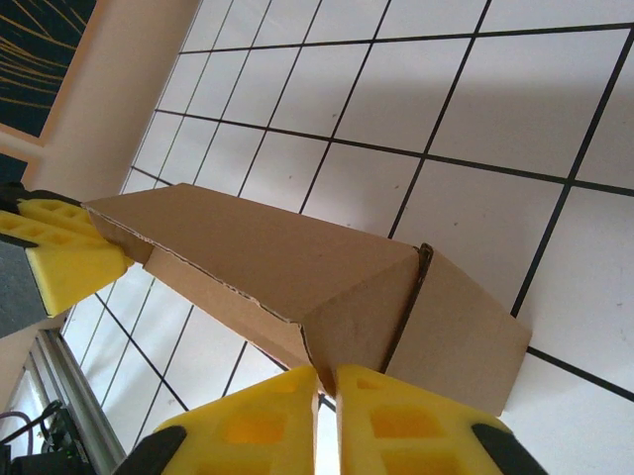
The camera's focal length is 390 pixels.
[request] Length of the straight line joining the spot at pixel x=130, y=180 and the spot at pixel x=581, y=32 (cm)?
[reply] 60.2
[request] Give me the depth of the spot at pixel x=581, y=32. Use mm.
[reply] 247
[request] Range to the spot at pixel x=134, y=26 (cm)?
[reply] 66.1
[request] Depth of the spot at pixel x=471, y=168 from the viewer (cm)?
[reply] 27.0
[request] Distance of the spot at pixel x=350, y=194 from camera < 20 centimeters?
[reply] No
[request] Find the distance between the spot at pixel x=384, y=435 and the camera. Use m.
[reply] 0.070
